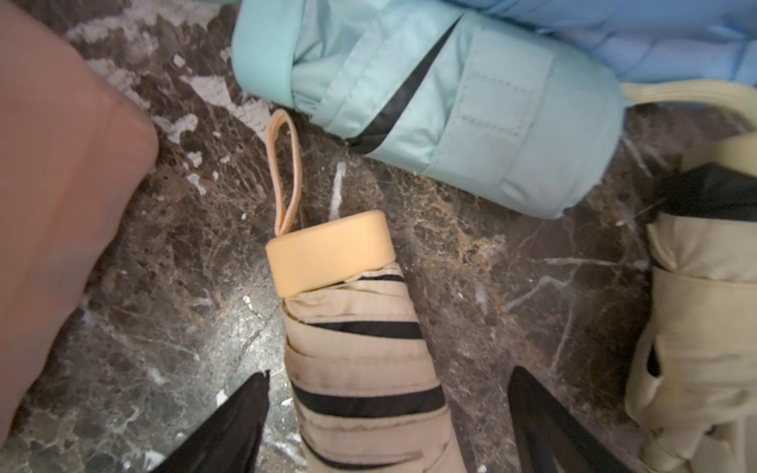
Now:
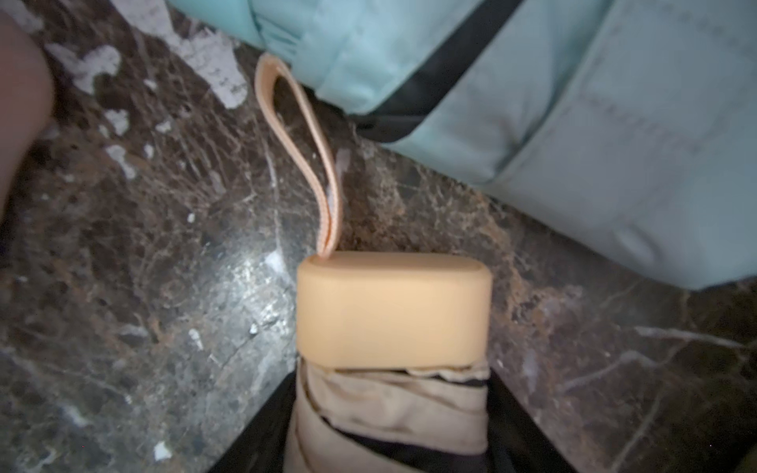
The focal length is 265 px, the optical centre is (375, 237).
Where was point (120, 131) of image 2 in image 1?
[196, 165]
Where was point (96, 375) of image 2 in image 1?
[173, 340]
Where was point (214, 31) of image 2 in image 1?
[257, 100]
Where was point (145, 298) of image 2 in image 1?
[211, 277]
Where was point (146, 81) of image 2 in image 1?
[214, 132]
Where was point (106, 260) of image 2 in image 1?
[184, 252]
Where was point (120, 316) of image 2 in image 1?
[193, 292]
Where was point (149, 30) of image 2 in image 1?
[216, 103]
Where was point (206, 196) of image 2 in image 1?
[253, 200]
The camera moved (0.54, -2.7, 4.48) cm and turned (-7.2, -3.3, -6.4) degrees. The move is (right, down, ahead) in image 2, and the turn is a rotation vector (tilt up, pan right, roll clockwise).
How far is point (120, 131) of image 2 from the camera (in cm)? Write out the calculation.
Match in image 1: (196, 165)
Lens distortion: small
Corrected for the turn = (196, 165) rotated by (7.2, 3.3, 6.4) degrees = (221, 112)
Shift in x = 221 - 120 = 101 px
Pixels from centre = 221 - 375 = -154 px
Depth = (focal length * move right - pixels from centre * move ahead) / shift = (265 * 0.54 - (-154) * 4.48) / 101 = (143.1 - (-689.92)) / 101 = 833.02 / 101 = 8.2 cm
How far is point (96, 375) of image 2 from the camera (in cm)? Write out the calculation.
Match in image 1: (173, 340)
Lens distortion: small, but non-square pixels can throw off triangulation
Depth by eye: about 9.5 cm
